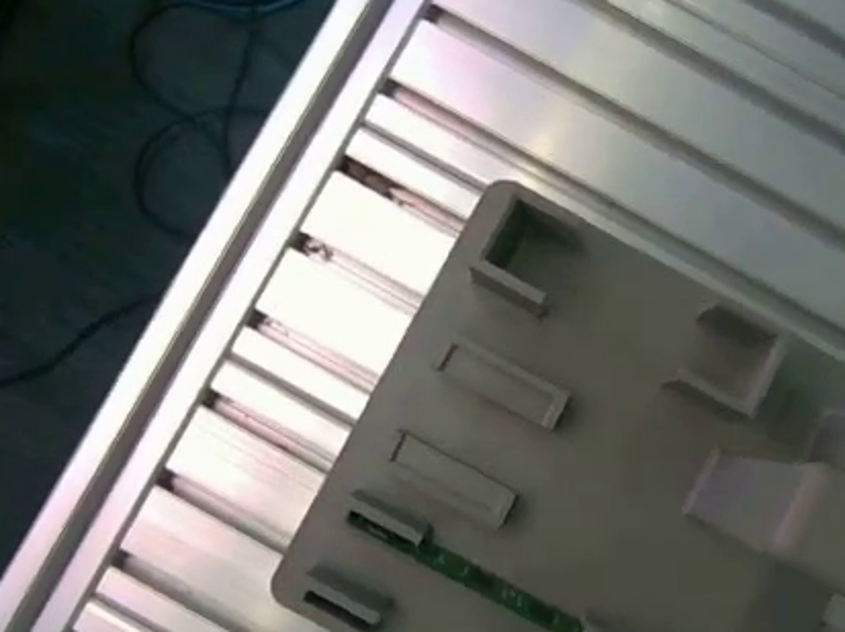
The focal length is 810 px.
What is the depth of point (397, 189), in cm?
36.7
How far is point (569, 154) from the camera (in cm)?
36.2
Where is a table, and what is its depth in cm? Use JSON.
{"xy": [713, 76], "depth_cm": 36.6}
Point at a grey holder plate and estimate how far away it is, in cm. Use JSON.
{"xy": [606, 424], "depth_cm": 34.9}
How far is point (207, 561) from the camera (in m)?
0.351
